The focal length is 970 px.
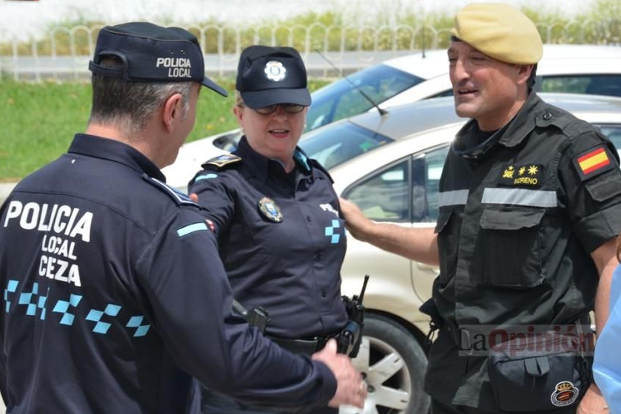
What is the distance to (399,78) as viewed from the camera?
6.67 metres

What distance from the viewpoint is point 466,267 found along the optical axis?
2950mm

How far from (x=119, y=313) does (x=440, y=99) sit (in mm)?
3605

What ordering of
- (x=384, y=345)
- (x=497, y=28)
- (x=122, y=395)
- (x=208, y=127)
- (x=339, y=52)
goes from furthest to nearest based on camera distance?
(x=339, y=52) → (x=208, y=127) → (x=384, y=345) → (x=497, y=28) → (x=122, y=395)

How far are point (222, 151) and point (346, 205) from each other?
2.82 metres

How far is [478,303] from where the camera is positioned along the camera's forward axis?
2.93 meters

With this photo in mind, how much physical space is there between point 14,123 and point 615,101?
314 inches

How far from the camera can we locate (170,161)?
2.23 metres

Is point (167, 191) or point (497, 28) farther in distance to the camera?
point (497, 28)

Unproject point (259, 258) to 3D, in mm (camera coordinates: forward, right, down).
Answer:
(3040, -160, 162)

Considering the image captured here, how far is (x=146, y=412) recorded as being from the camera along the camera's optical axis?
2.12m

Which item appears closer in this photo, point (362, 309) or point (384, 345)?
point (362, 309)

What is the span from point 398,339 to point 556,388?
1.73 m

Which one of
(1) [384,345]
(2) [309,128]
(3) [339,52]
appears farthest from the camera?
(3) [339,52]

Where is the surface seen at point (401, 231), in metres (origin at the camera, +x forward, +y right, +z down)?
(3.41, 0.32, 0.09)

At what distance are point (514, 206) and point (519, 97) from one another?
0.36 m

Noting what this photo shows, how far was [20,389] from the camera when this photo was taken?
85.7 inches

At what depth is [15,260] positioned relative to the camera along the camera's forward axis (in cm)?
213

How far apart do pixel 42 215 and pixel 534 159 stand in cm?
147

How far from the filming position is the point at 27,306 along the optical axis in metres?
2.12

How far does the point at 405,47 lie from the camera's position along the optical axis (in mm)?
15238

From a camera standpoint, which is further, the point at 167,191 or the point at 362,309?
the point at 362,309

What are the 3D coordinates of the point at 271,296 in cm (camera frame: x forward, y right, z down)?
(304, -12, 28)
